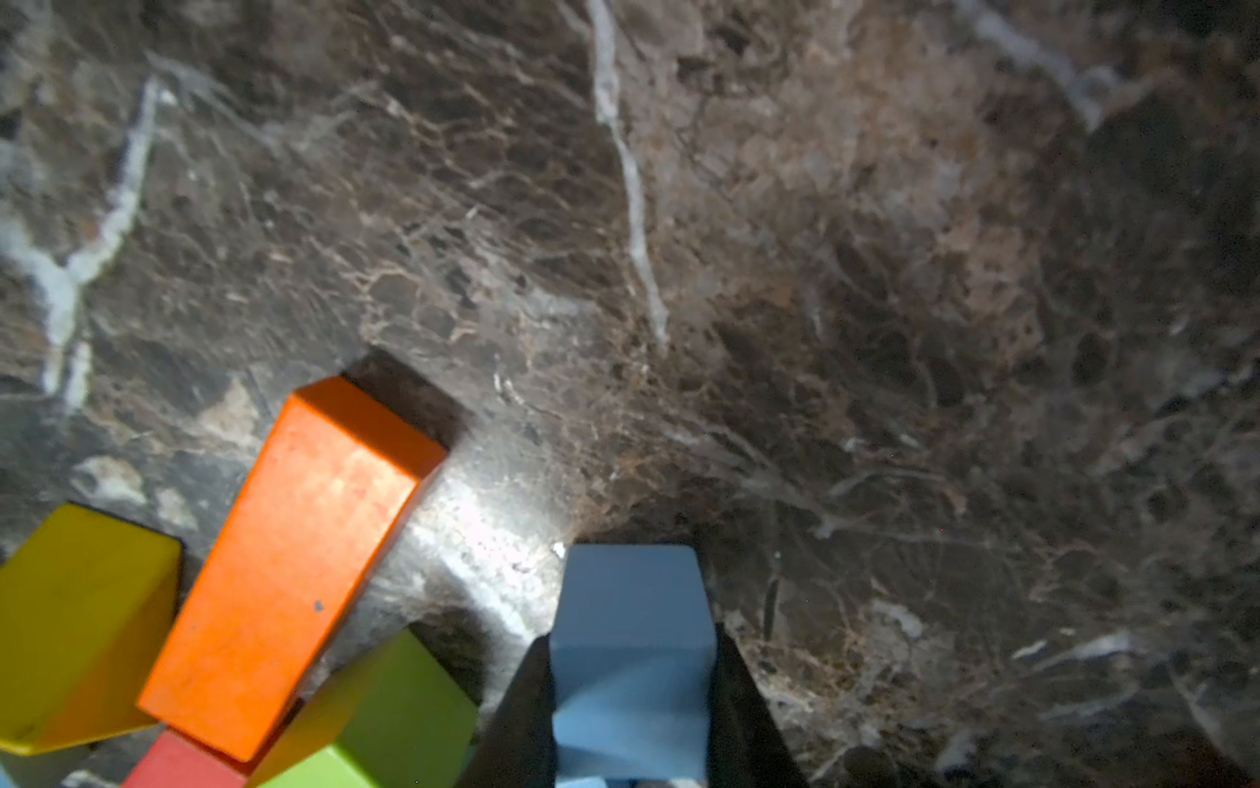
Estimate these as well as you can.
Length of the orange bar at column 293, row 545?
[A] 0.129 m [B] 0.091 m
B
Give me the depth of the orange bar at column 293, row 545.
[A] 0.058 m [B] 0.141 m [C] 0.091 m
C
